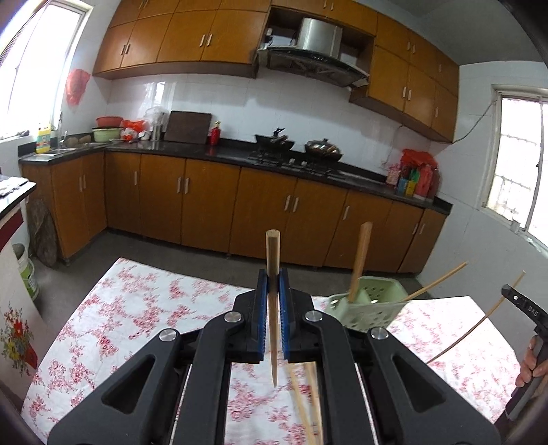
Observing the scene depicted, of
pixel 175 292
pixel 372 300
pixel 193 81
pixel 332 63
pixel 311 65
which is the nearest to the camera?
pixel 372 300

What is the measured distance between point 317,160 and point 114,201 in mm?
1688

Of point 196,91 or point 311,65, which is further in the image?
point 196,91

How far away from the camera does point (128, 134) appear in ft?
4.91

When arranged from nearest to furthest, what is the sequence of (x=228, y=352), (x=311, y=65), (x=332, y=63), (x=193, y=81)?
(x=228, y=352), (x=332, y=63), (x=311, y=65), (x=193, y=81)

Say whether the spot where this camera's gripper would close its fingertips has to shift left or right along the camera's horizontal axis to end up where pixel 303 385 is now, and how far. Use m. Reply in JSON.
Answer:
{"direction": "right", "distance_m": 0.047}

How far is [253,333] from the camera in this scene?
2.67 inches

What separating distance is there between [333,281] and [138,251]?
1.57 m

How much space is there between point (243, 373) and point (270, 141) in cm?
142.0

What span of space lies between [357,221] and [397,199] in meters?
0.39

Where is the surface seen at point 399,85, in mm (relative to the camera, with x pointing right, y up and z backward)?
(1079, 1172, -1280)

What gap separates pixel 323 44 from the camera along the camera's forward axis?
1.21 meters

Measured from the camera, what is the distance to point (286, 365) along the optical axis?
292mm

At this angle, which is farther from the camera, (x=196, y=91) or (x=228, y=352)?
(x=196, y=91)

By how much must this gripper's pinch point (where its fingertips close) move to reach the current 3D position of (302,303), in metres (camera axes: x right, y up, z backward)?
(0.013, -0.001, 0.042)

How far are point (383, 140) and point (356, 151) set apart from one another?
345 millimetres

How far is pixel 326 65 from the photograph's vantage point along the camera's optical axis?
1.20 meters

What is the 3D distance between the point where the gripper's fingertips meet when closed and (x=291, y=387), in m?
0.25

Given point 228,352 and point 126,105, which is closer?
point 228,352

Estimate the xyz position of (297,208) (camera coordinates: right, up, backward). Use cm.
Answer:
(17.1, 9.7, -146.9)

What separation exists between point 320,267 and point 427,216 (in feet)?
3.61

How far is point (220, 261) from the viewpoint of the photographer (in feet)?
5.15

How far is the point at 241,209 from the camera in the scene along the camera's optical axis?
1.45m

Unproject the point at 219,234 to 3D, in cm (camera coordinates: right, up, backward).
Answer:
(-39.8, -9.2, -152.7)

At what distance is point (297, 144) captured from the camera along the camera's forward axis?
183.7 cm

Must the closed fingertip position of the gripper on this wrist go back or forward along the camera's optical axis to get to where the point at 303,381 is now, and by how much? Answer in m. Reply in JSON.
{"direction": "forward", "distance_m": 0.135}

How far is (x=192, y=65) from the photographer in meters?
1.29
